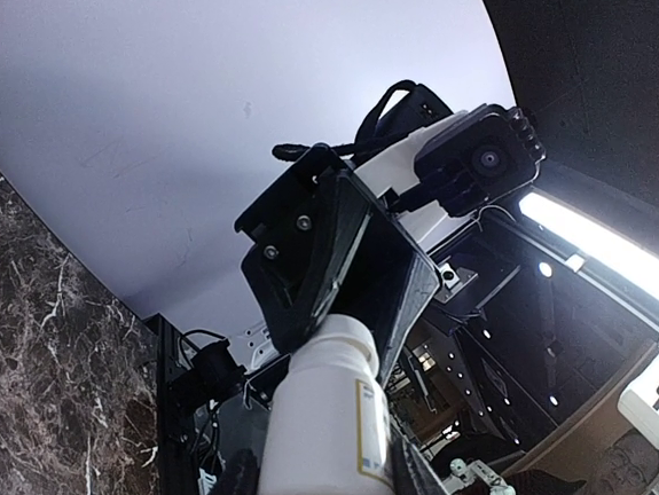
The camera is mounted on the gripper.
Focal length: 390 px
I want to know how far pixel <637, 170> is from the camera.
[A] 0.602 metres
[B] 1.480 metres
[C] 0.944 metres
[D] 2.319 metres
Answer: [D] 2.319 metres
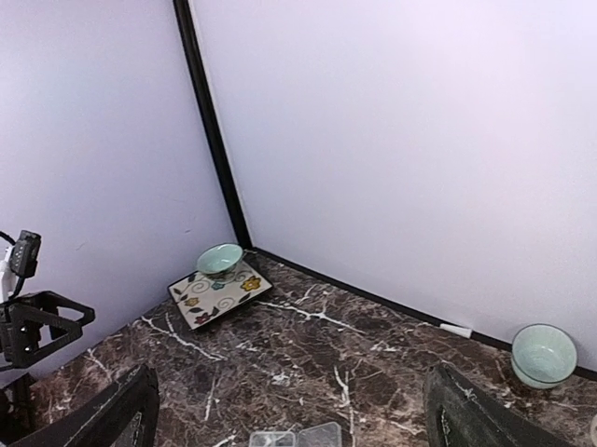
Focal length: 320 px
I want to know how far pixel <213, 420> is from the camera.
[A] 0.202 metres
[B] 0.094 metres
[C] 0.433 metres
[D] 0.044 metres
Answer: [C] 0.433 metres
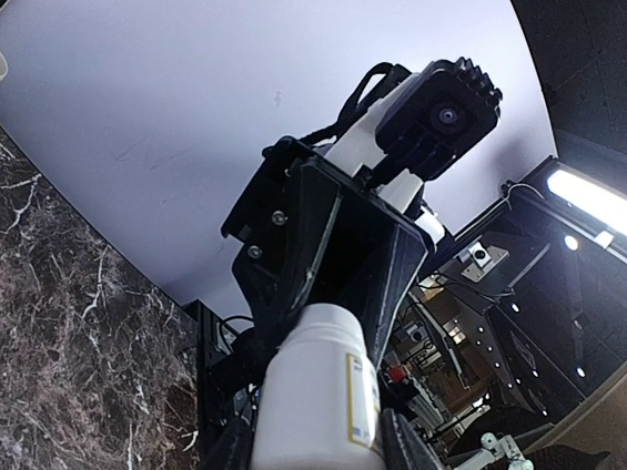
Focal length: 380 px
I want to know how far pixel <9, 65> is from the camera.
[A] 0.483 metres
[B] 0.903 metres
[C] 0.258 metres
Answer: [A] 0.483 metres
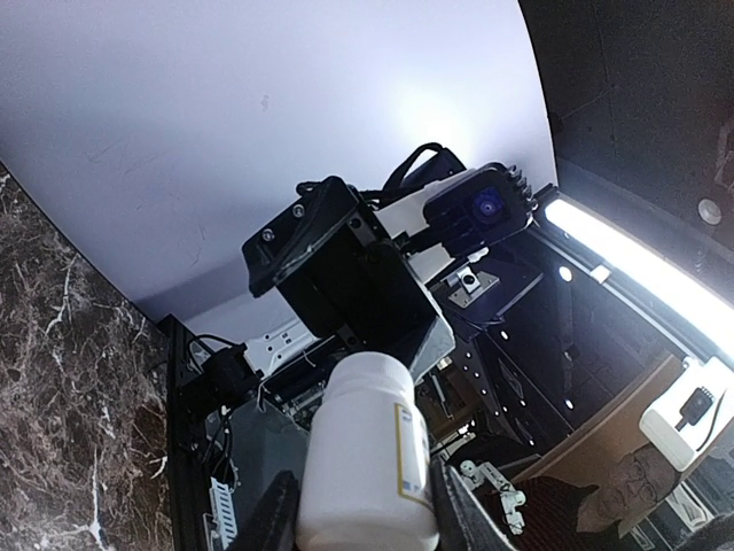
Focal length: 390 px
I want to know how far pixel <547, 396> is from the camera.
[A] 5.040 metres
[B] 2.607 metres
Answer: [A] 5.040 metres
